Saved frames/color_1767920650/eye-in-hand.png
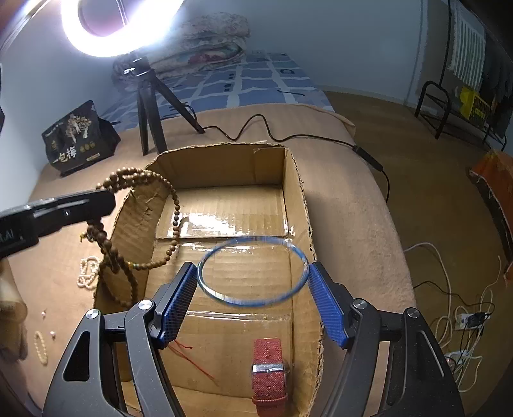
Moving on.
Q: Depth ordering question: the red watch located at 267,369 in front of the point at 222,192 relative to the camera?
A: Yep
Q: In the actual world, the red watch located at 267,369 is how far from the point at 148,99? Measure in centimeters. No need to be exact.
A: 34
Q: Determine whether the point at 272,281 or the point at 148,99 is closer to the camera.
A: point at 272,281
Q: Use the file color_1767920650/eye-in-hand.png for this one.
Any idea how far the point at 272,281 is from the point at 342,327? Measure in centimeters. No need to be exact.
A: 12
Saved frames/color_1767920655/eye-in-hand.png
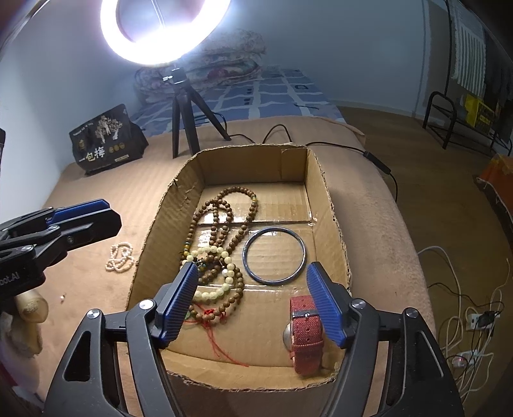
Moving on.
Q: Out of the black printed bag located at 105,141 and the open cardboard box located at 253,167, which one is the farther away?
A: black printed bag
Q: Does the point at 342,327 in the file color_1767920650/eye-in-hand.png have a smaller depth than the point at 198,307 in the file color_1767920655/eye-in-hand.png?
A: Yep
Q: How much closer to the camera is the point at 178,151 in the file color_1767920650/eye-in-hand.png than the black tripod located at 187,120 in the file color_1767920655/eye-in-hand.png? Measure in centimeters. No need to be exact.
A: 8
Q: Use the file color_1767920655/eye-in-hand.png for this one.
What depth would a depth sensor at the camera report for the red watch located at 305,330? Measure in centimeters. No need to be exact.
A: 11
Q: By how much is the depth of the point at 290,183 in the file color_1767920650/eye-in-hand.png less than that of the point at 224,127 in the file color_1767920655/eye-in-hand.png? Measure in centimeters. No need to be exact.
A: 26
